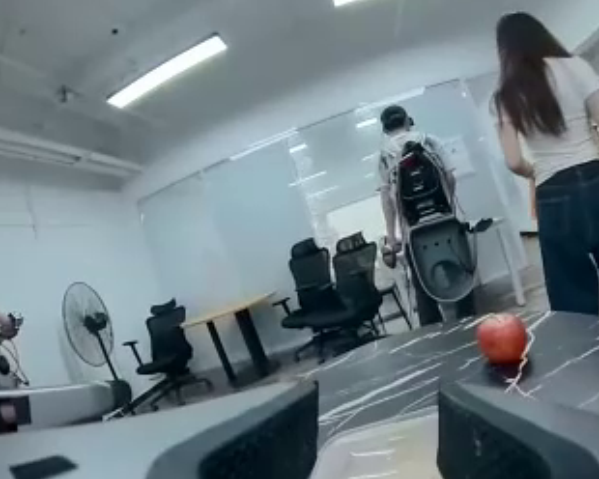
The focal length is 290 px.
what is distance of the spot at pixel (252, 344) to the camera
Looks like 2.96 m.
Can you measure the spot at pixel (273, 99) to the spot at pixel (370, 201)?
Somewhere around 1.72 m.
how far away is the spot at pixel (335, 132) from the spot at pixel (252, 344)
Close to 2.51 m.
